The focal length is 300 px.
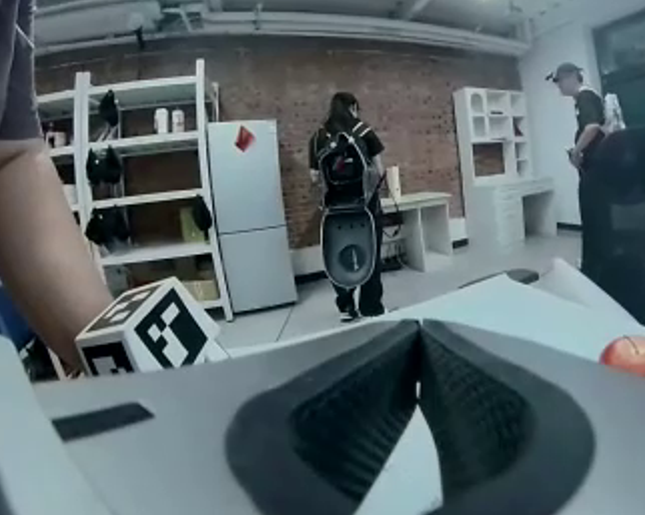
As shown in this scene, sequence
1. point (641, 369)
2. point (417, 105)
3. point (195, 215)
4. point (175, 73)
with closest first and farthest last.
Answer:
point (641, 369), point (195, 215), point (175, 73), point (417, 105)

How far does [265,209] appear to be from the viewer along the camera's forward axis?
2446 millimetres

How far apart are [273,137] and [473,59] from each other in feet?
9.12

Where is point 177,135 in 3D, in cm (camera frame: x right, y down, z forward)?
(-113.8, -84.6, 219.8)

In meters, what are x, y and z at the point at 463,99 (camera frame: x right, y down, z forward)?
(1.505, -1.727, 2.769)

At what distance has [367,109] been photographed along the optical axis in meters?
2.94

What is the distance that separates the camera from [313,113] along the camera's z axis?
2.89 meters

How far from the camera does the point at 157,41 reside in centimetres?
253.6

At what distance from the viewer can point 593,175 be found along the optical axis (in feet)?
2.06

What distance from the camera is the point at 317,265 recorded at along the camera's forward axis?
3207 mm

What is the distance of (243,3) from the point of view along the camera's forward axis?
2.51m

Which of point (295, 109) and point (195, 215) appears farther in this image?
point (295, 109)

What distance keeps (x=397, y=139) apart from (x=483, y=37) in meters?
1.63

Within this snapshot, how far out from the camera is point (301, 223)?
10.254 ft

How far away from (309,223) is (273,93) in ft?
4.45

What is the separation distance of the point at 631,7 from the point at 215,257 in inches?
182.91

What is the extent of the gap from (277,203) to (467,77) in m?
2.78

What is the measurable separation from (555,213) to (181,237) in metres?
4.10

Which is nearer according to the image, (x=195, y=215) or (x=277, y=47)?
(x=195, y=215)

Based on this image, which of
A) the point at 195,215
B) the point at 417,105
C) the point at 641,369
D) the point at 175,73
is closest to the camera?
the point at 641,369

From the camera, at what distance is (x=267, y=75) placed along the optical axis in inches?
108.25

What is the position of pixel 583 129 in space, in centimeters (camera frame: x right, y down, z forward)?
(178.9, -82.2, 144.9)

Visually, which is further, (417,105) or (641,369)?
(417,105)
